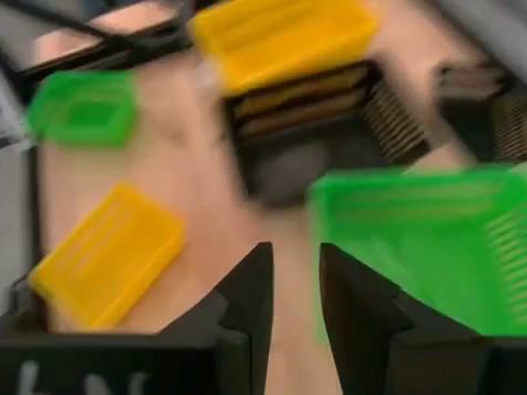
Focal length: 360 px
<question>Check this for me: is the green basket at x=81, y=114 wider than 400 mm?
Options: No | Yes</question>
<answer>No</answer>
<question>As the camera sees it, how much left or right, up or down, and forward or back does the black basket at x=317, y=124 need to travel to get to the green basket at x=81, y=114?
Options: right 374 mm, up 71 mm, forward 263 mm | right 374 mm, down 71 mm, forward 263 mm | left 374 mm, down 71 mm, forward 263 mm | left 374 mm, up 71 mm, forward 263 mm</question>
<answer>left 374 mm, up 71 mm, forward 263 mm</answer>
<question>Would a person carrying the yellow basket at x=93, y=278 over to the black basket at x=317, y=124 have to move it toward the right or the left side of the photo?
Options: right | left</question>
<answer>right</answer>
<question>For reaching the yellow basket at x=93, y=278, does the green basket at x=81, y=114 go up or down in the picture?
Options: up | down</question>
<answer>down</answer>
